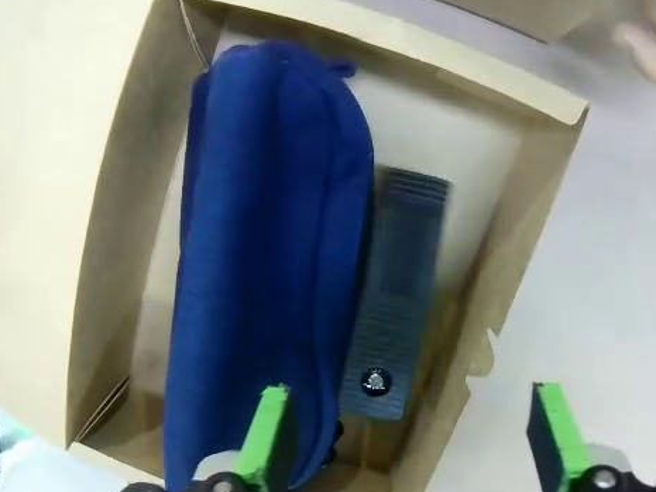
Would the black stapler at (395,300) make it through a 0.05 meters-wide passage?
Yes

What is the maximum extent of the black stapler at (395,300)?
0.129 meters.

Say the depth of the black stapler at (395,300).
Roughly 0.252 meters from the viewpoint.

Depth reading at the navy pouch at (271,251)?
Roughly 0.223 meters.

